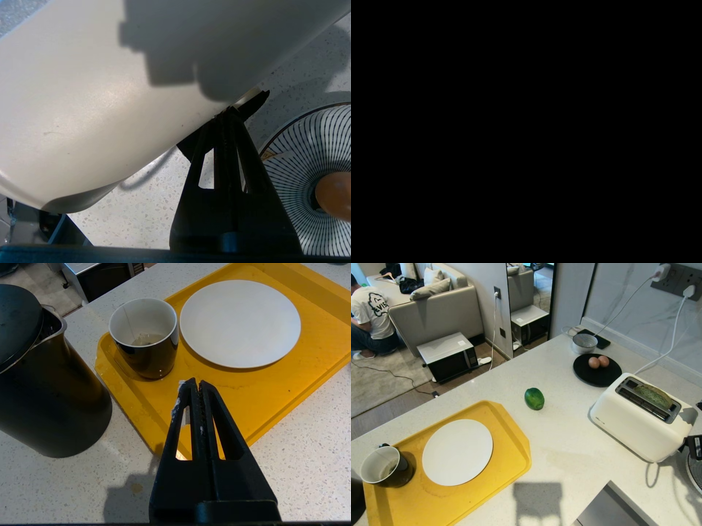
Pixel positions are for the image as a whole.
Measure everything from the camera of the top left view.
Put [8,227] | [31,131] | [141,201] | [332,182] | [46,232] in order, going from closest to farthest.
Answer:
1. [31,131]
2. [332,182]
3. [141,201]
4. [46,232]
5. [8,227]

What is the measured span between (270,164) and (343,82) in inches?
4.02

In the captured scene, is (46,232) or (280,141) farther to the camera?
(46,232)

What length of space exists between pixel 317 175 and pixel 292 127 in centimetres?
5.6

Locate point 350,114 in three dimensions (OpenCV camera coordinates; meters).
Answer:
(0.149, -0.014, 0.186)

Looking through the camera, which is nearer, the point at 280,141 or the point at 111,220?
the point at 280,141

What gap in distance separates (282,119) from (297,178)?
0.06 metres

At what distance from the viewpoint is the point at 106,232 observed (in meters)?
0.25

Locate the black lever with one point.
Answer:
[255,103]

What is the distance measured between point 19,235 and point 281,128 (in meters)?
1.03

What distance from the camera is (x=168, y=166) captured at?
22.7cm

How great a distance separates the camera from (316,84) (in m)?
0.21

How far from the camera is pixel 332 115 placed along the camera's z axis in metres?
0.19

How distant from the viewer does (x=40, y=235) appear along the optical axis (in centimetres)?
90.8

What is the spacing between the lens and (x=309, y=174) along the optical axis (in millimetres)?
206

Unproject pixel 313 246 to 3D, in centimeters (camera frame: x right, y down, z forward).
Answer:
(13.7, 11.6, 22.1)

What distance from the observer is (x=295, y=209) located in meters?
0.22

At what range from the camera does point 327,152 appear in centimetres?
20.0
